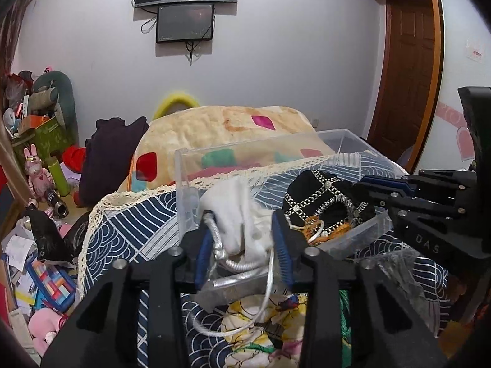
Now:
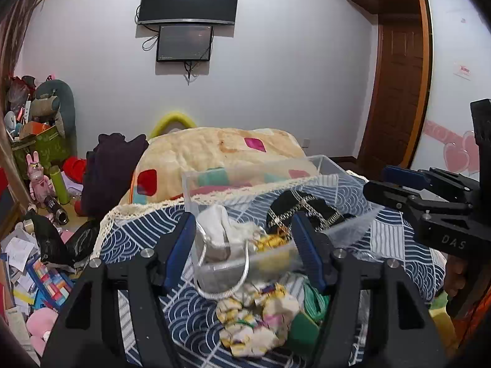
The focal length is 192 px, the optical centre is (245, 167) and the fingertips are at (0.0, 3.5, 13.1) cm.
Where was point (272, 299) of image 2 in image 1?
[294, 318]
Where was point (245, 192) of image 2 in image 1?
[255, 173]
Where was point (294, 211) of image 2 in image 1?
[316, 195]
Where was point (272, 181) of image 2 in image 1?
[285, 161]
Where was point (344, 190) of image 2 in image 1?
[368, 170]
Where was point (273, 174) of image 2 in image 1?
[285, 153]
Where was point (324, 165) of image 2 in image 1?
[345, 142]
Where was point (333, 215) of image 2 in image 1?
[363, 201]
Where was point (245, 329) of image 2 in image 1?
[258, 356]
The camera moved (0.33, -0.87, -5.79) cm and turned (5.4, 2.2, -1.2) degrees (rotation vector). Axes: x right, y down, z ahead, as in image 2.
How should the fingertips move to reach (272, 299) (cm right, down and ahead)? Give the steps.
Match in image 1: (294, 318)
Lens distortion: too large to triangulate
Estimated depth ≈ 15.2 cm
Right of the camera ≈ 2.6 cm
Down from the camera ≈ 12.8 cm
Offset = (right, down, depth) - fingertips = (2.6, 12.8, 15.2) - (0.0, 3.5, 13.1) = (2.6, 9.3, 2.1) cm
Would the fingertips close on that exact spot? no
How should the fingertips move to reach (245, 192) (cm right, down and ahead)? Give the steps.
Match in image 1: (255, 173)
Lens distortion: small
Without the rotation = (255, 173) rotated by (-5.4, -2.2, 1.2) degrees = (247, 191)
Shift in x = 247 - 245 = 2 px, too small to triangulate
Estimated depth ≈ 33.0 cm
Right of the camera = (x - centre x) × depth / focal length = (245 - 245) × 33.0 / 192 = 0.0 cm
Down from the camera = (y - centre y) × depth / focal length = (192 - 167) × 33.0 / 192 = 4.3 cm
Offset = (right, down, depth) - fingertips = (0.0, 4.3, 33.0) - (0.0, 3.5, 13.1) = (0.0, 0.8, 19.9) cm
Would the fingertips close on that exact spot? no
